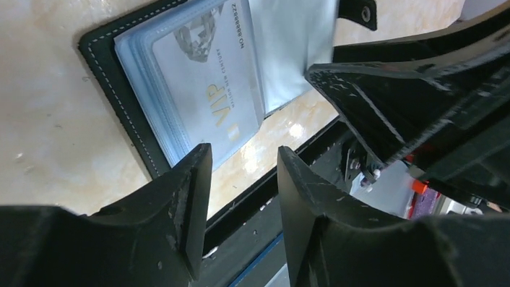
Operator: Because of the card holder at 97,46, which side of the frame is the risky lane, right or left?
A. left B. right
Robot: A
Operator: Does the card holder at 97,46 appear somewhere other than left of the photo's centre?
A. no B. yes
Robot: A
